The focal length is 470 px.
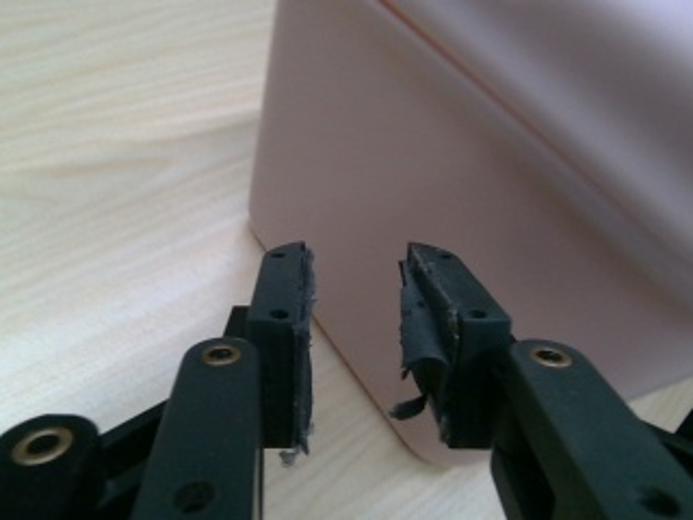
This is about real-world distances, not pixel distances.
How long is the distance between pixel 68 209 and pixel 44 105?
7.3 centimetres

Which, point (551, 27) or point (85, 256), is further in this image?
point (85, 256)

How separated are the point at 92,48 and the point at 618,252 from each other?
0.294m

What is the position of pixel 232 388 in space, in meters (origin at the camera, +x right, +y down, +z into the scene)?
(-0.016, 0.018, 0.064)

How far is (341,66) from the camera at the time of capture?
0.417 ft

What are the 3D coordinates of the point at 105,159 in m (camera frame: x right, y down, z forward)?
(-0.118, -0.049, 0.221)

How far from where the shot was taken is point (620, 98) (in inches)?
3.28

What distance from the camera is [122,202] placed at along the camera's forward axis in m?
0.210

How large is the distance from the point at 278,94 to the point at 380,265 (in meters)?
0.065

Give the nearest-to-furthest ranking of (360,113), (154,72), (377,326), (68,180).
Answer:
(360,113), (377,326), (68,180), (154,72)

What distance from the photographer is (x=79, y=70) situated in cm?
25.3

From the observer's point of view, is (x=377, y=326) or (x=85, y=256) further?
(x=85, y=256)

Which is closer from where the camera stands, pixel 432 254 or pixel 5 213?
pixel 432 254

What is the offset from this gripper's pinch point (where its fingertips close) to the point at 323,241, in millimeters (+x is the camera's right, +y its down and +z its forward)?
(-10, -14, 55)

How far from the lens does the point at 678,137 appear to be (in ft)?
0.261

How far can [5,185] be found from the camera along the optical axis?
0.649ft

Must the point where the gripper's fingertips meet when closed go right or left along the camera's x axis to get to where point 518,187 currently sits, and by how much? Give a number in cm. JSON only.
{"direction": "right", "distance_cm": 3.5}

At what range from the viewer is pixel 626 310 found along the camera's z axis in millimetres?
99

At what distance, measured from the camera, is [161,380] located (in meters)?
0.169

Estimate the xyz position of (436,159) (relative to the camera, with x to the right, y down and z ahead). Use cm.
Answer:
(2.2, -2.5, 11.8)

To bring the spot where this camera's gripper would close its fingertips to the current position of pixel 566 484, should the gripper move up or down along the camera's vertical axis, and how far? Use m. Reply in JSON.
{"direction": "down", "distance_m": 0.018}

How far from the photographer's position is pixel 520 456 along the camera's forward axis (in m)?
0.072

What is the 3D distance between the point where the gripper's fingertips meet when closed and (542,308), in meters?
0.045

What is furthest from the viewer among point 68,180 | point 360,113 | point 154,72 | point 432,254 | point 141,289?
point 154,72

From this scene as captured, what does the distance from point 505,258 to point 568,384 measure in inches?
2.05

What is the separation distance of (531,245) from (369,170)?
50 millimetres

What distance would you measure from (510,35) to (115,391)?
16.1 cm
